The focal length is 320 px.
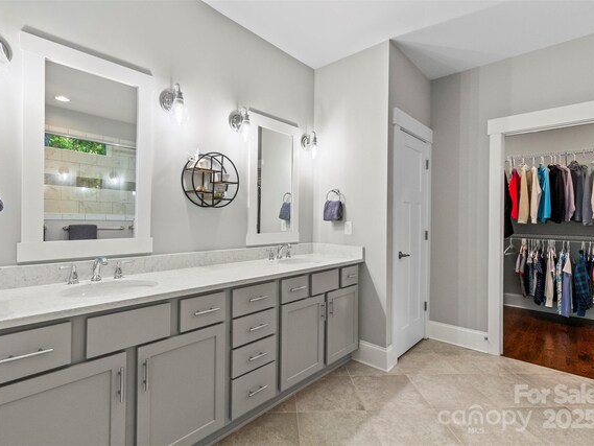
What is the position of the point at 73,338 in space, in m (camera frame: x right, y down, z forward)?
(-0.85, 0.44, 1.22)

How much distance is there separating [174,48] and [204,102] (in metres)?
0.37

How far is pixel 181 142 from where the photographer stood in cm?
216

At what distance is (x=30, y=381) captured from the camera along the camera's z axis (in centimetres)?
111

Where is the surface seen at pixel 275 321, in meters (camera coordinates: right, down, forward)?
(-0.14, 0.62, 2.04)

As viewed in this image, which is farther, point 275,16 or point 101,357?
point 275,16

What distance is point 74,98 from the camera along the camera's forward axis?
5.59ft

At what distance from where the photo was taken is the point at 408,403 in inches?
87.1

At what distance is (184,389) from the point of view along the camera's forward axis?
5.09ft

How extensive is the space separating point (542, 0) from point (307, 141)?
1.93m

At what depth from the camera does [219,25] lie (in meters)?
2.37

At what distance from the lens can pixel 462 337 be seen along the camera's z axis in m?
3.23

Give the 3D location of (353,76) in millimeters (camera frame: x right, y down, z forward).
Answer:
(501, -1304, 2912)

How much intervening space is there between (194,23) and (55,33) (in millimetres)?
892

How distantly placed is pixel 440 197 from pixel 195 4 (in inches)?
110

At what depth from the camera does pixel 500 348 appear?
304cm

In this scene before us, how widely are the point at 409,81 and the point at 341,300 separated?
2.10 m

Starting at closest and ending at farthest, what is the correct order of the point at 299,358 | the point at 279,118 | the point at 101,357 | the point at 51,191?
the point at 101,357 < the point at 51,191 < the point at 299,358 < the point at 279,118

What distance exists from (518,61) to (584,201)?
5.10 ft

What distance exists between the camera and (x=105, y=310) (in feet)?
4.26

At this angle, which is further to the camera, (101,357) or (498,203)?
(498,203)

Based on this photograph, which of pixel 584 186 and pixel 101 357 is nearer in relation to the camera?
pixel 101 357

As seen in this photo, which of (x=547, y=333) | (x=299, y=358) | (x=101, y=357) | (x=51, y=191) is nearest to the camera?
(x=101, y=357)
